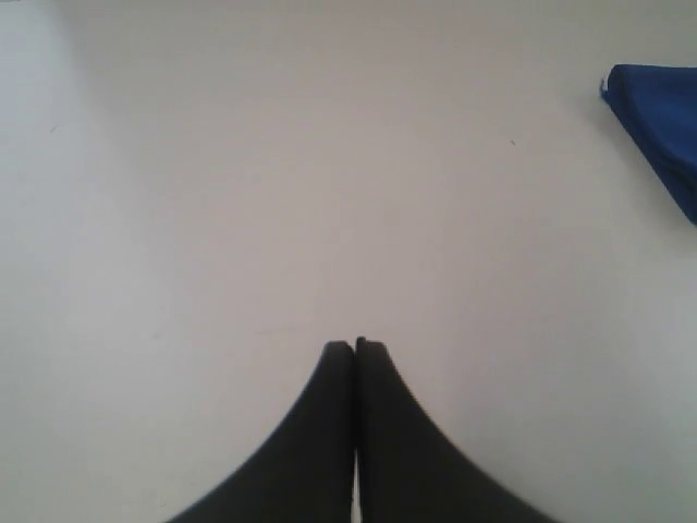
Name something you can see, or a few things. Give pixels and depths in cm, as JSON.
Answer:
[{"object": "towel", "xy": [662, 120], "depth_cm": 39.1}]

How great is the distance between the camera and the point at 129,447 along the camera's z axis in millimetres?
243

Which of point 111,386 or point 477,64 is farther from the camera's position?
point 477,64

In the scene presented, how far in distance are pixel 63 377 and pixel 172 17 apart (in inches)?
18.15

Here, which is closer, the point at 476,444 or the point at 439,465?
the point at 439,465

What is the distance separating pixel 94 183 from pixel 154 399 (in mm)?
195

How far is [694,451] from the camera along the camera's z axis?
230 millimetres

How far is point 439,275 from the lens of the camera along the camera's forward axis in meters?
0.309

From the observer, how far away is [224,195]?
1.220 ft

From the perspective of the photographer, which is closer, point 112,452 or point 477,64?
point 112,452

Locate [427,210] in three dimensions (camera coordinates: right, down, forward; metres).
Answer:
(0.053, -0.018, 0.351)

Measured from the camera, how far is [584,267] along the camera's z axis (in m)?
0.308

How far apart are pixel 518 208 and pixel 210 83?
0.305 meters

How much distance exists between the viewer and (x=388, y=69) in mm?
504

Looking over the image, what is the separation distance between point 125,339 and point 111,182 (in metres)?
0.149

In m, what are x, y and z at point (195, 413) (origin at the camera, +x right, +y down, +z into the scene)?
(-0.071, 0.082, 0.253)

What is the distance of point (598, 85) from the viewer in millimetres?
464

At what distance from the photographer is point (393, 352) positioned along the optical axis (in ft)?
0.892
